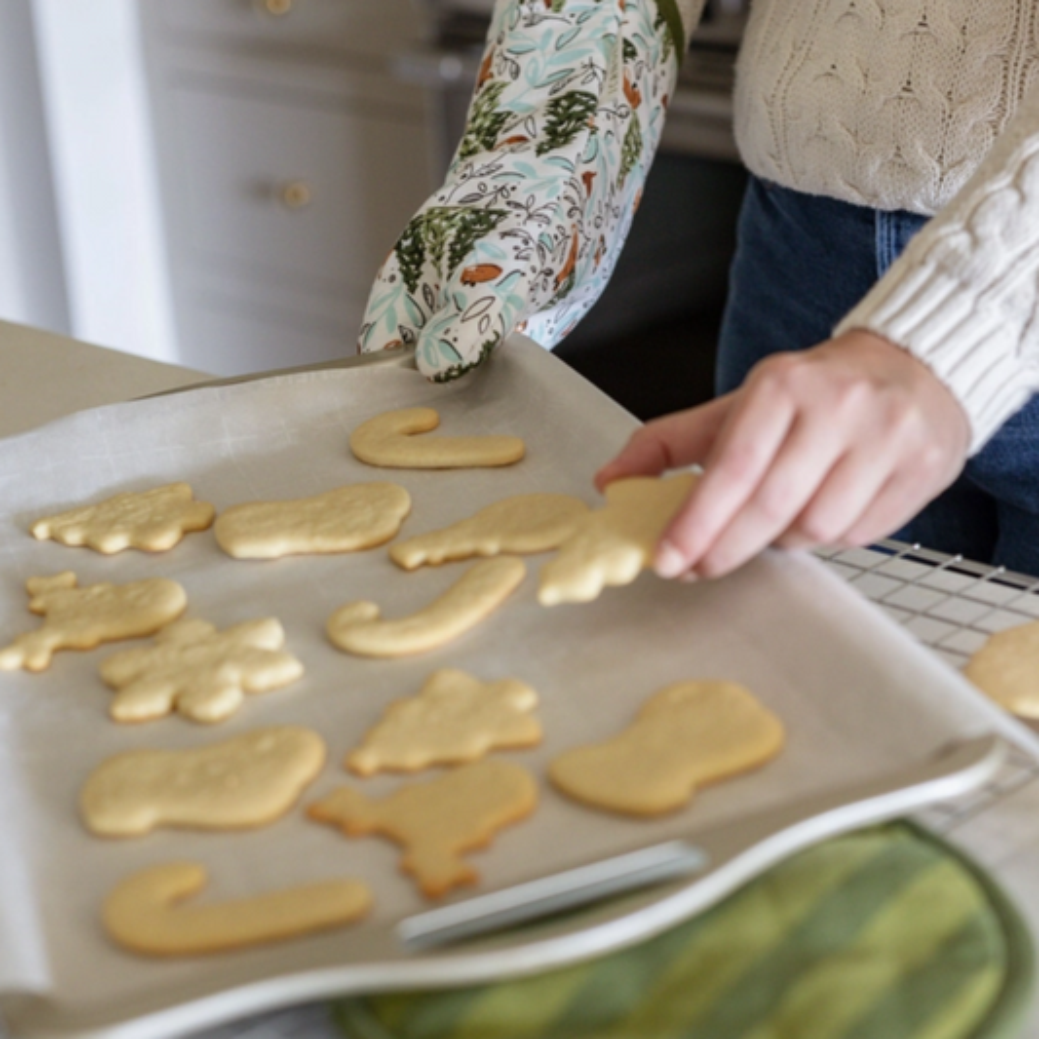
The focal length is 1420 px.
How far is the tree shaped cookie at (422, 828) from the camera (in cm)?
51.1
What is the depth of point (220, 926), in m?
0.465
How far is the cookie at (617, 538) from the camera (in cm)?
61.4
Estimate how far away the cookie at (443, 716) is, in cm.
55.7
